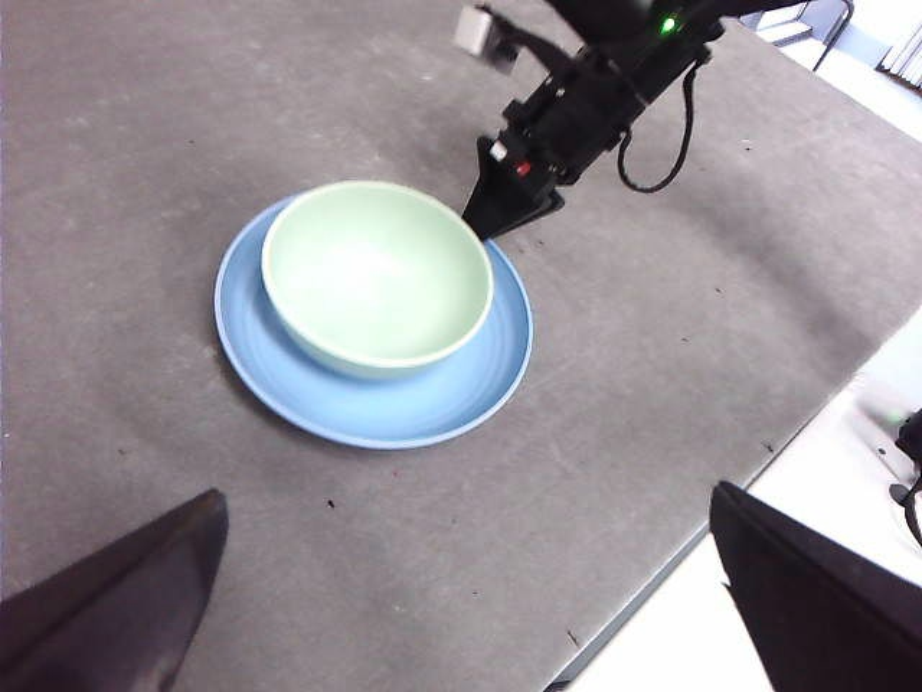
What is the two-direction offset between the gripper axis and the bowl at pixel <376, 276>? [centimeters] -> 6.9 centimetres left and 4.5 centimetres down
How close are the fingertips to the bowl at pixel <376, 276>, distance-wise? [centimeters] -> approx. 35.9 centimetres
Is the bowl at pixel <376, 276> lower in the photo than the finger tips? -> no
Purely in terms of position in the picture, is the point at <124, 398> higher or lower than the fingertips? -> higher
